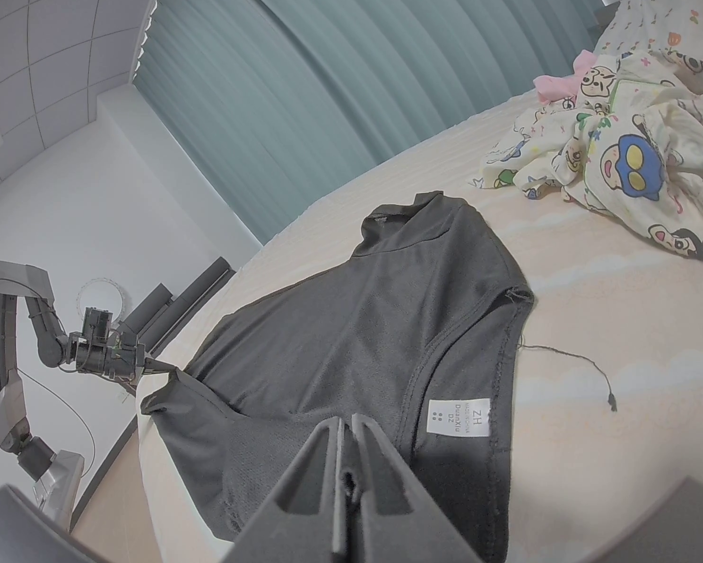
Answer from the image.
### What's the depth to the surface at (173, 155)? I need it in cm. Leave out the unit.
202.6

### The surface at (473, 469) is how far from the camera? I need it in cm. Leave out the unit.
8.5

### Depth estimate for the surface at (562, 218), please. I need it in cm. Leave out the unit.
16.8

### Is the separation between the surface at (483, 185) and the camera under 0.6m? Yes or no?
yes

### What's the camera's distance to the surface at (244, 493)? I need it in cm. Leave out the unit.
12.5

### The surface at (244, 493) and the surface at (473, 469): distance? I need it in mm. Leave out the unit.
148

